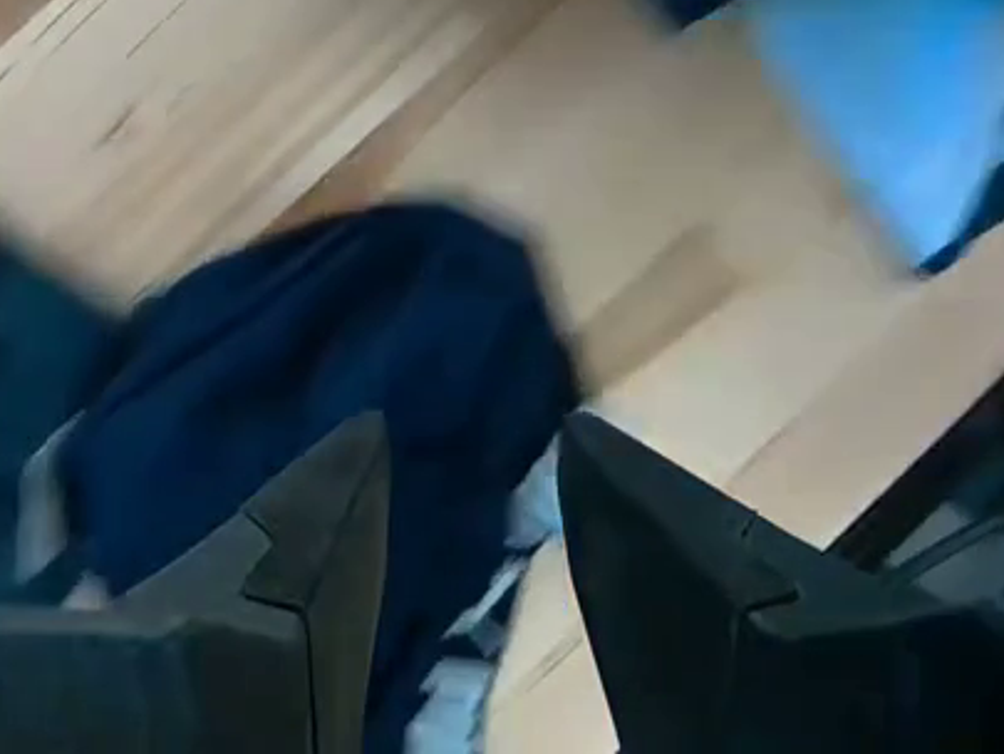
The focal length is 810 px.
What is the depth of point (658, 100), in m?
0.27
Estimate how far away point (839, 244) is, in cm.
28.5
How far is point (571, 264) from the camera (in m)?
0.27
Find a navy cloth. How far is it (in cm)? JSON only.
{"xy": [373, 311], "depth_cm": 21.4}
